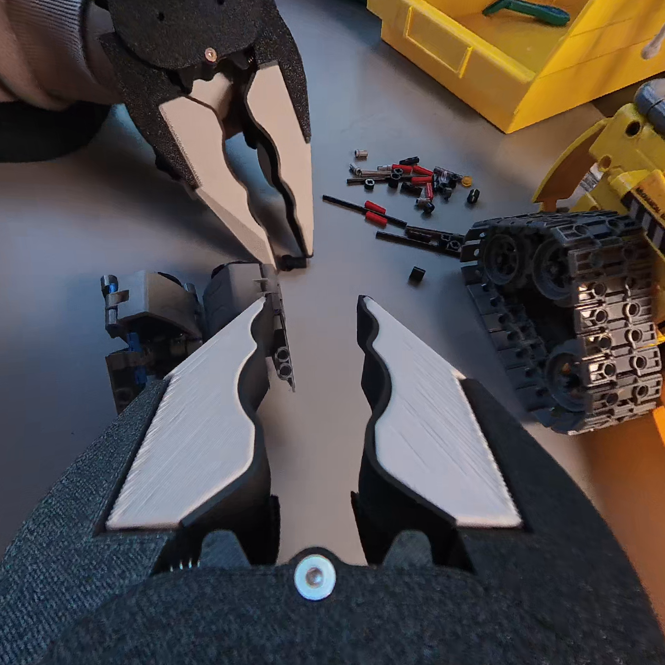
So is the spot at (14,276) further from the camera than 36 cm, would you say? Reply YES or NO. NO
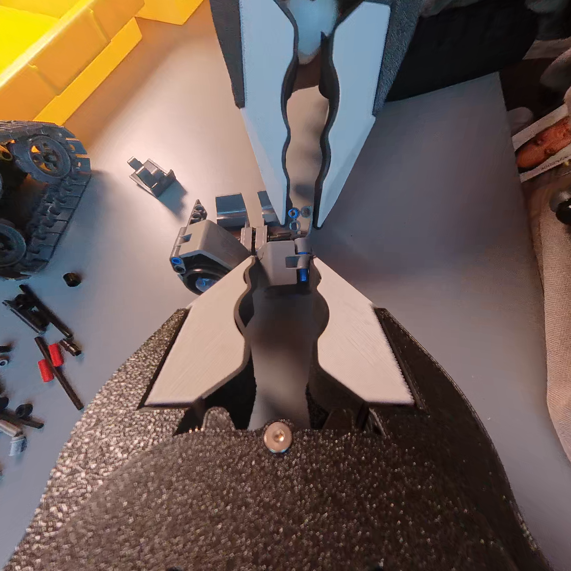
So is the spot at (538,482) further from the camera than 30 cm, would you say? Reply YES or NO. NO
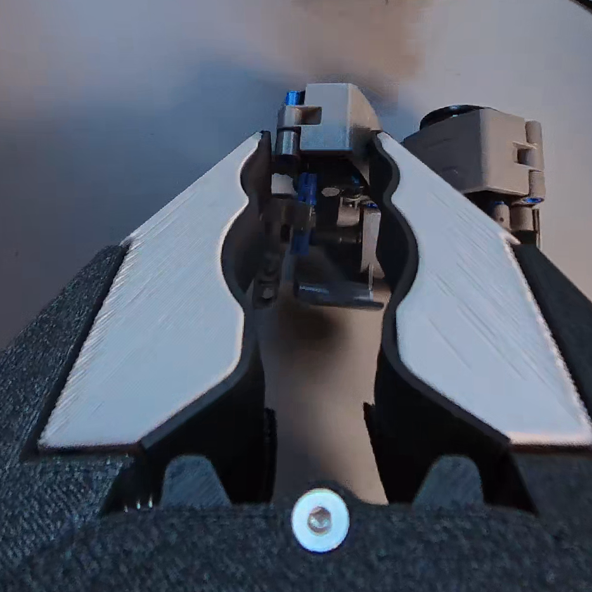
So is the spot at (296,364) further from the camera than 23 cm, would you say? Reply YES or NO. NO
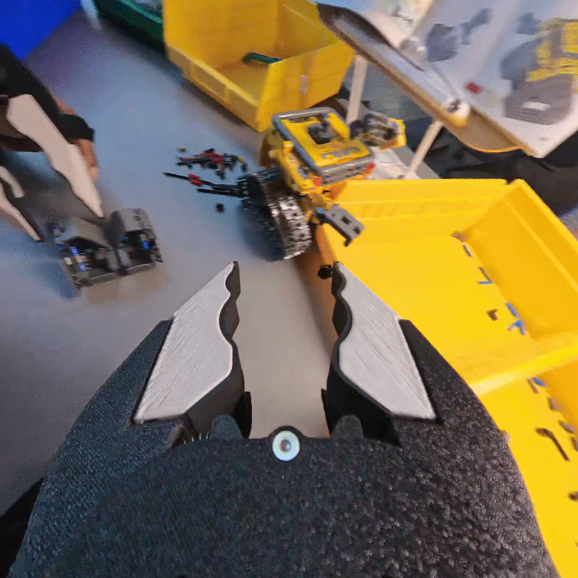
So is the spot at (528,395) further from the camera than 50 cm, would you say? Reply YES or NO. NO
